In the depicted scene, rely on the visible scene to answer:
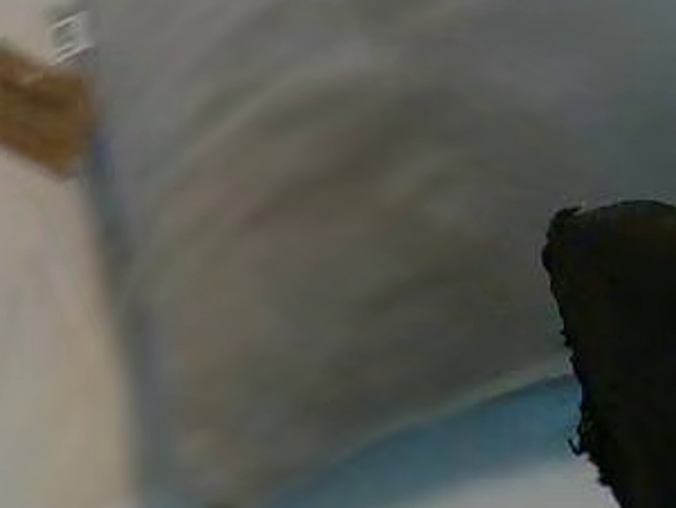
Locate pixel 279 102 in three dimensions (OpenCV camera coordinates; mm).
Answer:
(-15, -39, 232)

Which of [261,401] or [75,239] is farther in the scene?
[75,239]

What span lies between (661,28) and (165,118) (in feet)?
0.443

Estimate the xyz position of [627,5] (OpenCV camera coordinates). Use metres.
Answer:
(0.076, -0.066, 0.250)

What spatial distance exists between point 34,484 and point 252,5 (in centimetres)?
15.2

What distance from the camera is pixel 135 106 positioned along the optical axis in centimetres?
26.5

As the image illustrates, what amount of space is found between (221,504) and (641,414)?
0.137 metres

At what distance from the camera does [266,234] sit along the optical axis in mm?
220

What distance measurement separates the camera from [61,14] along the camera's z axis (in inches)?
15.92

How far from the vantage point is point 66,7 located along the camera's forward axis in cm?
40.9

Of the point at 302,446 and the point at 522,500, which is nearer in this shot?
the point at 302,446

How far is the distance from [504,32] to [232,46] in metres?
0.072

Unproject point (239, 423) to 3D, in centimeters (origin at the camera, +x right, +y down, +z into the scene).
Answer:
(-2.3, 3.8, 21.1)

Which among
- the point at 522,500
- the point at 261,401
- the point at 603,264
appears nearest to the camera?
the point at 603,264

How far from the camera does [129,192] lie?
0.255 m

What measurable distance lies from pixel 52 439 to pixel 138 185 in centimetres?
8.2

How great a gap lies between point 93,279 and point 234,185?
0.342 feet

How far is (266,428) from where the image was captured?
0.695 ft

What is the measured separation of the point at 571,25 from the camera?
0.242 m

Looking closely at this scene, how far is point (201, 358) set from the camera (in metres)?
0.217

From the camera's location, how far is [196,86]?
0.250m

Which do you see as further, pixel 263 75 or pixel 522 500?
pixel 522 500

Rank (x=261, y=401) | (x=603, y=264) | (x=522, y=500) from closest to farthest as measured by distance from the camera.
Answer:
(x=603, y=264) → (x=261, y=401) → (x=522, y=500)
